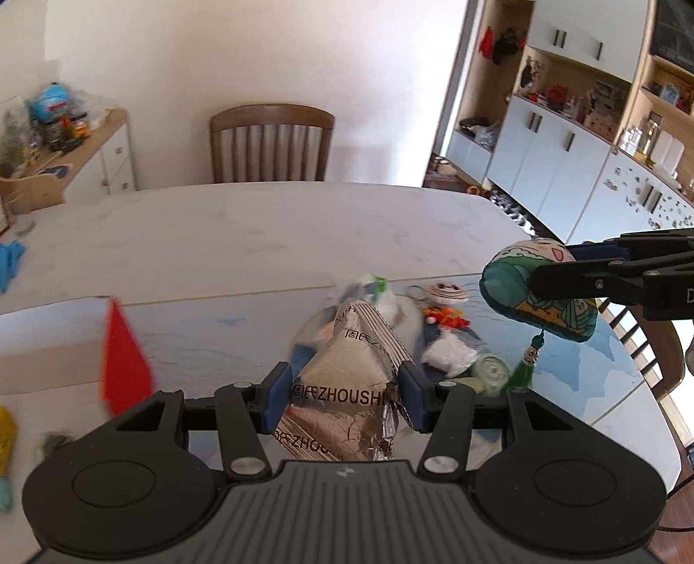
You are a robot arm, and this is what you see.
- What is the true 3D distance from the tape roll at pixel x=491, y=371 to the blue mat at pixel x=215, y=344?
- Roughly 30.2 cm in a straight line.
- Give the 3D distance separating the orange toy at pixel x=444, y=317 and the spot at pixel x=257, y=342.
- roughly 22.3 cm
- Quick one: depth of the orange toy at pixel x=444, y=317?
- 39.3 cm.
